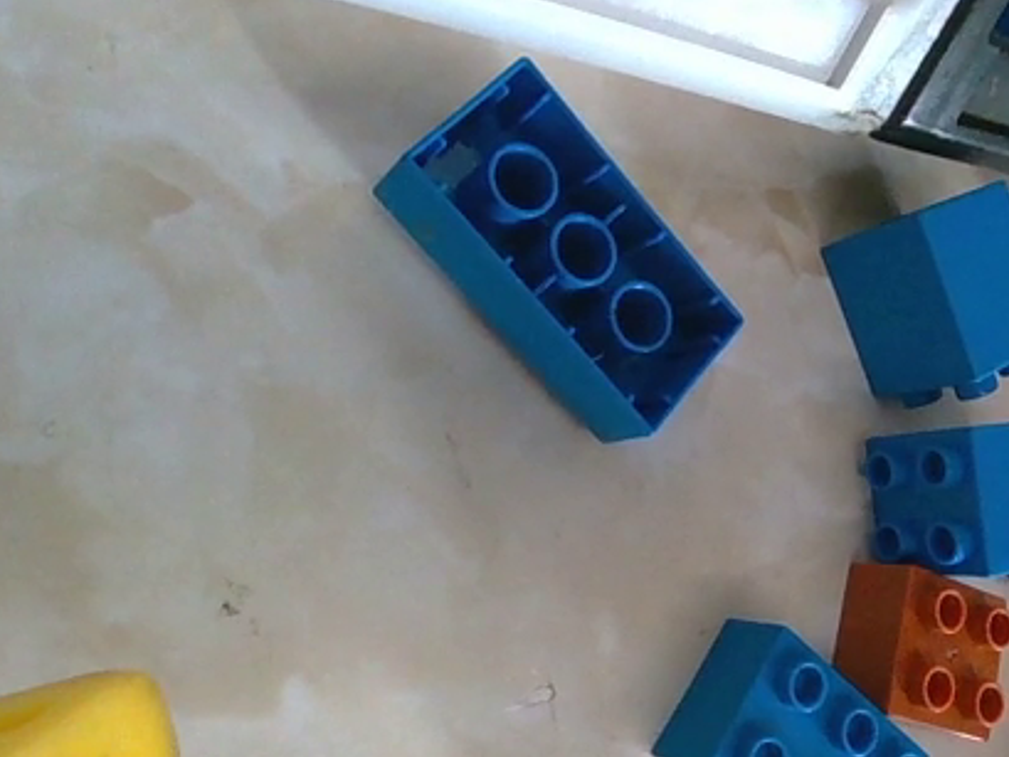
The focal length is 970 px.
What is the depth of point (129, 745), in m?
0.087
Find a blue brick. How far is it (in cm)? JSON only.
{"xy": [770, 731], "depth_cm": 18.2}
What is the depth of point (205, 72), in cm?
16.4
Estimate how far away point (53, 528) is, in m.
0.144
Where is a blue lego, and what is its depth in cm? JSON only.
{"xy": [519, 205], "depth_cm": 17.5}
